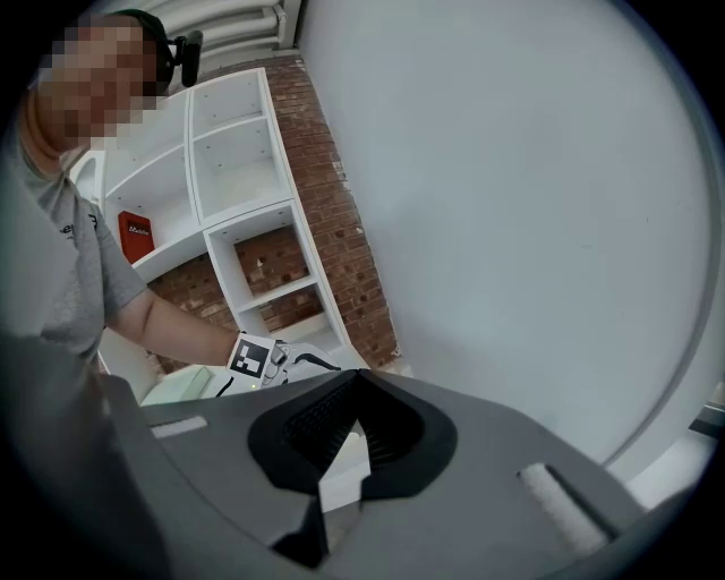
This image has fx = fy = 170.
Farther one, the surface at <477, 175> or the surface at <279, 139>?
My answer is the surface at <279, 139>.
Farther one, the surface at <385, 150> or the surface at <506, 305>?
My answer is the surface at <385, 150>.
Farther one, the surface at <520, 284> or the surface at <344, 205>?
My answer is the surface at <344, 205>.
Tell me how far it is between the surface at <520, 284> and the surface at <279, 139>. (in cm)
Around 76.4 cm, point to point.
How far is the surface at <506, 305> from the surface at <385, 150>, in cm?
I'd say 58.1 cm.
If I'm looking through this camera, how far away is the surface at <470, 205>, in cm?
Around 32.5 cm.
